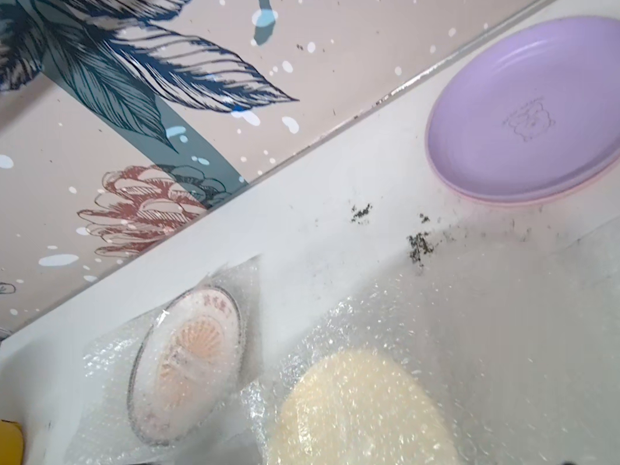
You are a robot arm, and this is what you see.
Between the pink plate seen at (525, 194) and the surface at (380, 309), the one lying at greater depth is the surface at (380, 309).
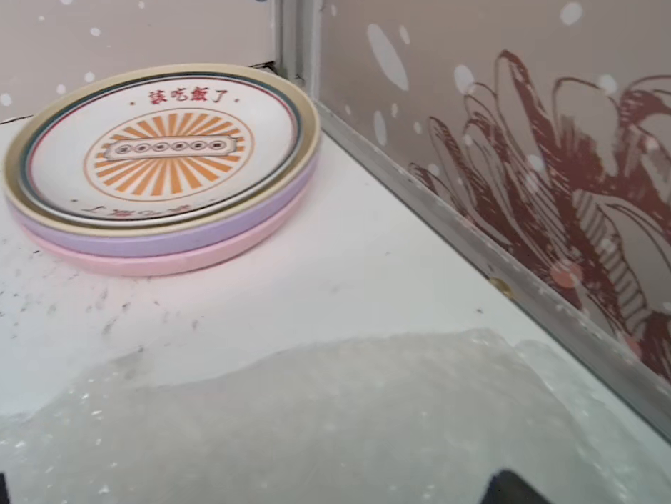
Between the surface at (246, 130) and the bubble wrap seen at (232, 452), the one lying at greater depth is the surface at (246, 130).
